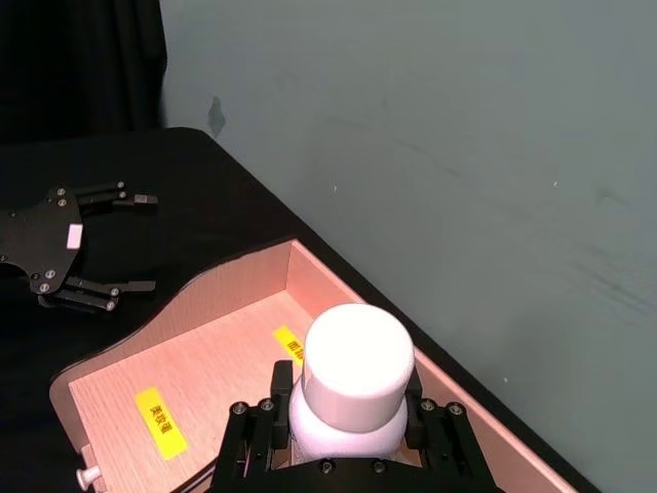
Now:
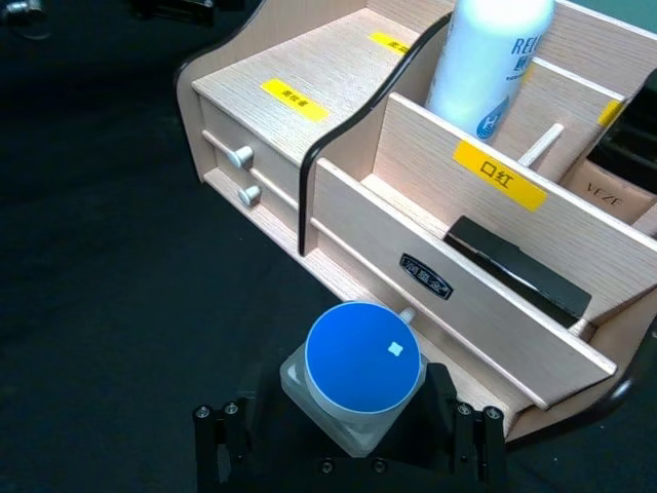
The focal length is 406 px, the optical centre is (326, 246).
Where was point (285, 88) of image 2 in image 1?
[158, 403]
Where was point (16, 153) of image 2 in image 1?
out of view
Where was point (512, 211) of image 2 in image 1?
out of view
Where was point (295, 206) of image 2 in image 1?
out of view
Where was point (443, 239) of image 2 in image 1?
out of view
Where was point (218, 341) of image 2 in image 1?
out of view
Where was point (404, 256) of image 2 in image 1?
out of view
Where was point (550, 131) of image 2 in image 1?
out of view
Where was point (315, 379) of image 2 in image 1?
out of view
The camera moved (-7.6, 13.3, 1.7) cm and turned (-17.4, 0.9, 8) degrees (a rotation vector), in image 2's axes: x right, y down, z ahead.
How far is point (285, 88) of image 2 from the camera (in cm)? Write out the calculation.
Match in image 1: (158, 403)
Lens distortion: small
Without the rotation = (158, 403) rotated by (17.4, -0.9, -8) degrees = (177, 294)
Shift in y = 294 - 88 = 206 px
Pixels from centre = 294 - 246 = 48 px
Depth = (focal length * move down - pixels from centre * move ahead) / shift = (406 * 13.3 - 48 * 1.7) / 206 = (5399.8 - 81.6) / 206 = 5318.2 / 206 = 25.8 cm
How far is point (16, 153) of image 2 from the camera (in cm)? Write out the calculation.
Match in image 1: out of view, so can't triangulate
Depth by eye ≈ 32.4 cm
